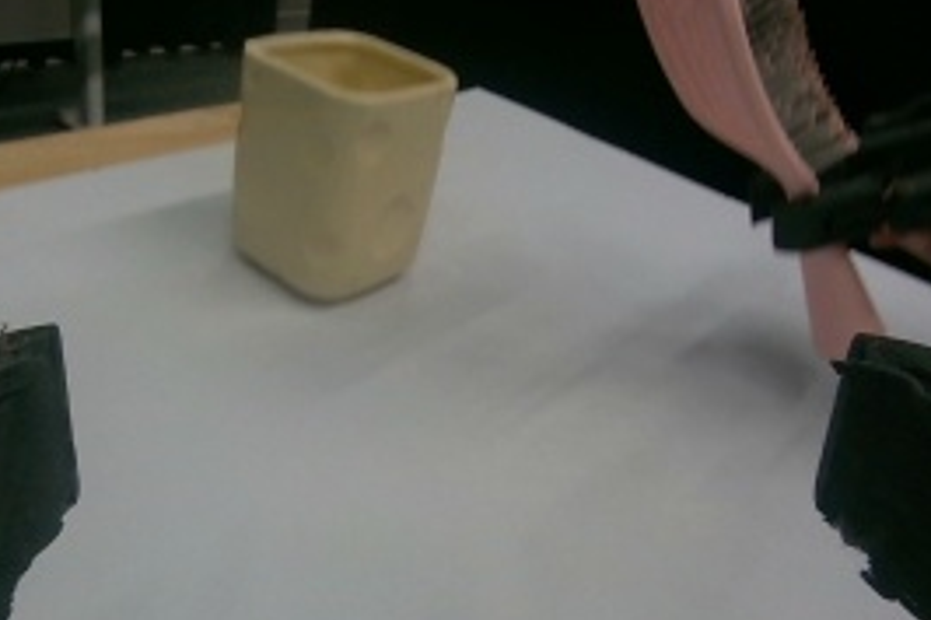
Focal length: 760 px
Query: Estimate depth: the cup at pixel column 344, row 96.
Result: The depth is 319 mm.
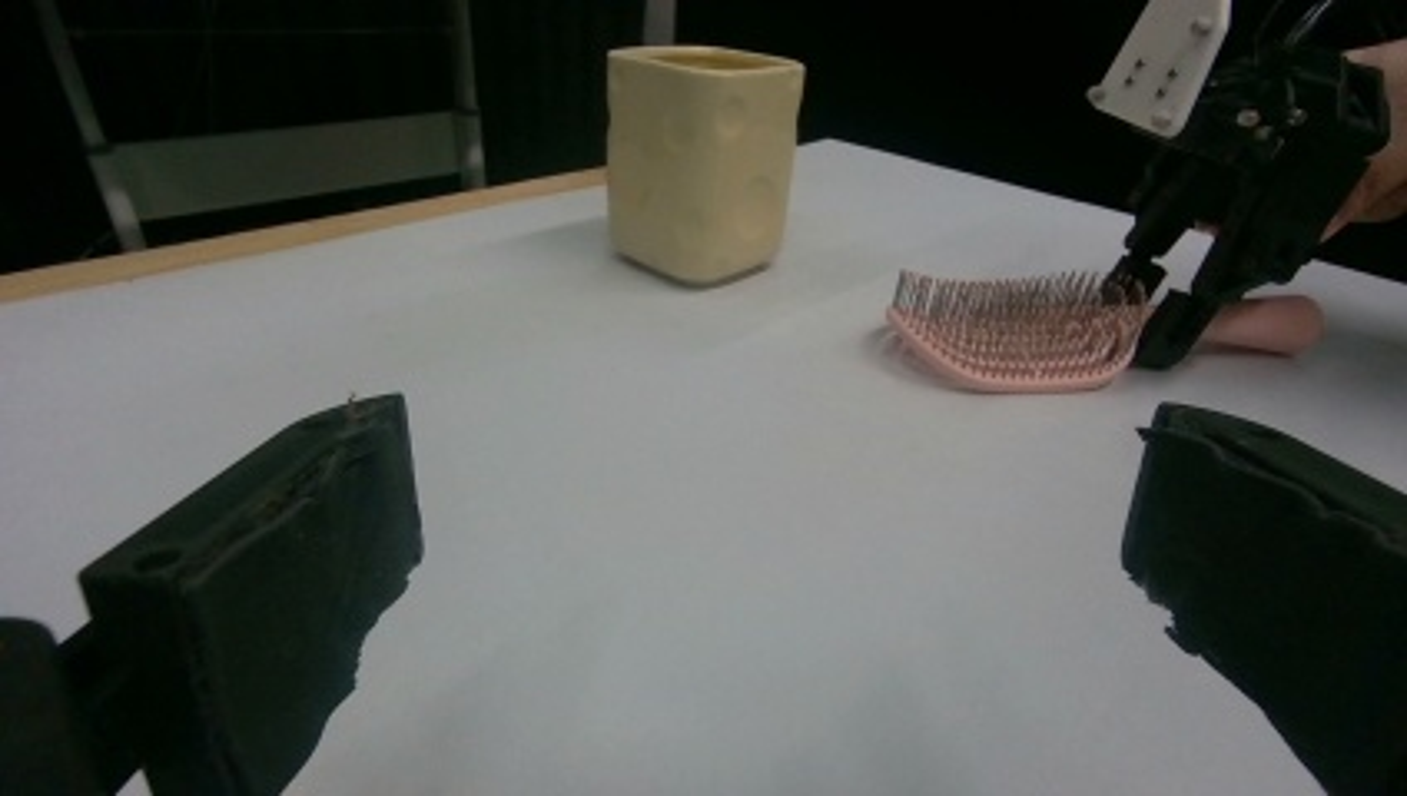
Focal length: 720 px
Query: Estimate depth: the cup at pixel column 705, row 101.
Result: The depth is 335 mm.
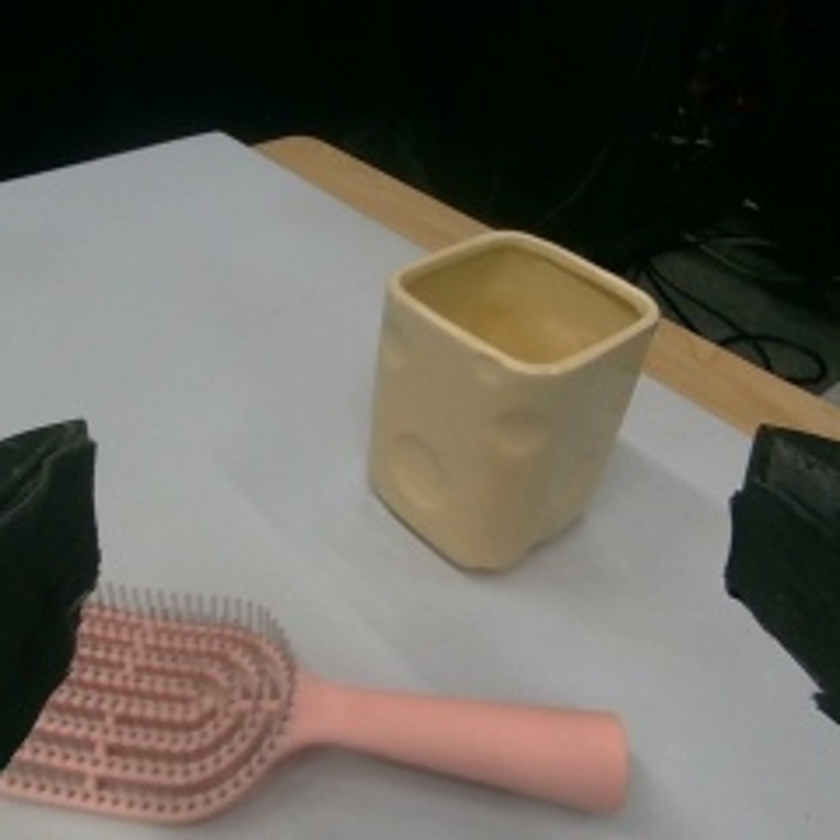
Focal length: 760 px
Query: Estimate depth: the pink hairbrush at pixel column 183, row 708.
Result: The depth is 254 mm.
